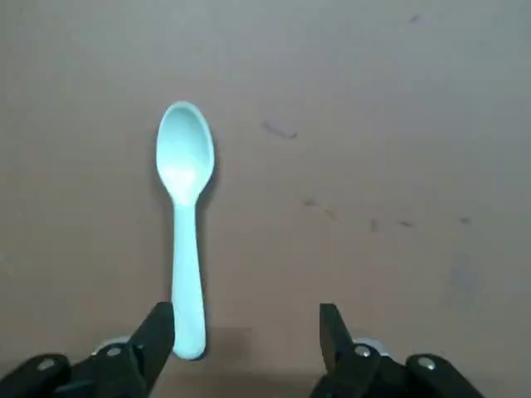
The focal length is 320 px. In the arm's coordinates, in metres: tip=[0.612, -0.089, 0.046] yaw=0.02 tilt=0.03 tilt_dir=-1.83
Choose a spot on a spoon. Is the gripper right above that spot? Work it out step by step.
Spoon: at (185, 145)
Going straight down, the gripper lands at: (253, 278)
Gap right in the image ≈ -0.038 m
Gap up in the image ≈ 0.082 m
Image right, in the arm's axes = (cos(yaw), sin(yaw)) = (cos(0.02), sin(0.02)) = (1.000, 0.020)
Image up, in the arm's axes = (-sin(yaw), cos(yaw)) = (-0.020, 1.000)
Move = gap right · image right + gap up · image up = -0.038 · (1.000, 0.020) + 0.082 · (-0.020, 1.000) = (-0.040, 0.081) m
Goal = tip + move = (0.612, -0.089) + (-0.040, 0.081) = (0.572, -0.008) m
Distance to move = √((-0.040)² + 0.081²) = 0.090 m
Lined up (within 0.02 m)? 0.090 ≥ 0.02, so no
